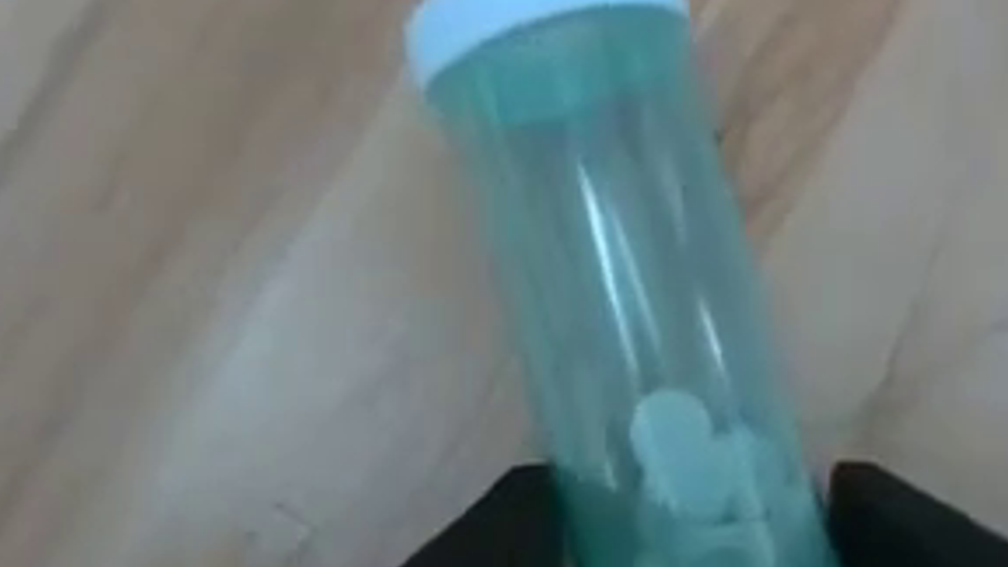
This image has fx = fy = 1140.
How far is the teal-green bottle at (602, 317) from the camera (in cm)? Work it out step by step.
Actual size ≈ 2.3 cm
Opposite edges: (516, 341), (756, 277)
Size in pixels = √((756 − 516)² + (341 − 277)²) = 248 px
Distance from the camera = focal length × actual size / size in pixels = 1140 × 2.3 / 248 = 10.6 cm
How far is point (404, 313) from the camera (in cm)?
11.7
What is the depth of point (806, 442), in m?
0.114
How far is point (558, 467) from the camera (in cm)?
10.5
